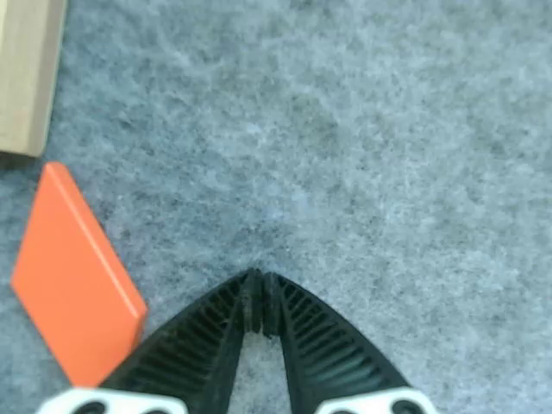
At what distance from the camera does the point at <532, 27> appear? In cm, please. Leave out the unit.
13.6

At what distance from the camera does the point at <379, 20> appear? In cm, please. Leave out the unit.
13.2

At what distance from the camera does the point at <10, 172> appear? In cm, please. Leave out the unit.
12.9

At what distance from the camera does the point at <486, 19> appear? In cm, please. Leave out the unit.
13.4

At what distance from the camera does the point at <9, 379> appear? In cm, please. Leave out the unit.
13.5

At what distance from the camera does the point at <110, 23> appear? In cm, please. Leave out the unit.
12.7

